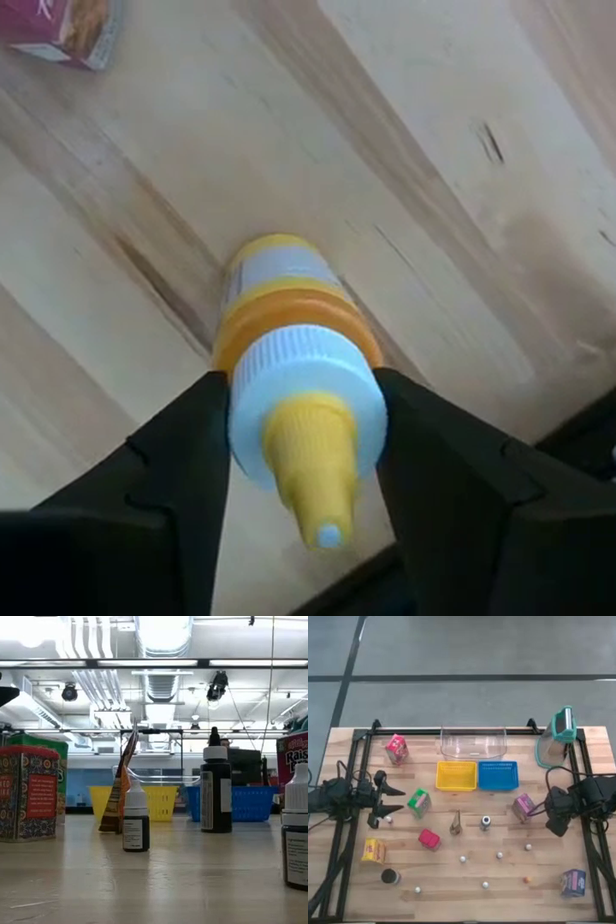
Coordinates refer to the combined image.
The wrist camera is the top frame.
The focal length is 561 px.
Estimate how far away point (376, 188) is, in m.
0.176
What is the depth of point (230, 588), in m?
0.213
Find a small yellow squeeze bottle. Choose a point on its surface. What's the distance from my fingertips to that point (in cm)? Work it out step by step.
Where the fingertips would meet: pixel (312, 400), depth ≈ 10.9 cm
Small yellow squeeze bottle: pixel (286, 385), depth ≈ 9.1 cm
Forward = object depth − fingertip depth = 9.1 − 10.9 = -1.8 cm
Right of the fingertips ≈ -0.6 cm
Down from the fingertips ≈ -0.5 cm
Straight-line distance = √(forward² + right² + down²) = √((-1.8)² + (-0.6)² + (-0.5)²) = 2.0 cm
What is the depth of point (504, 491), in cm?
6.3
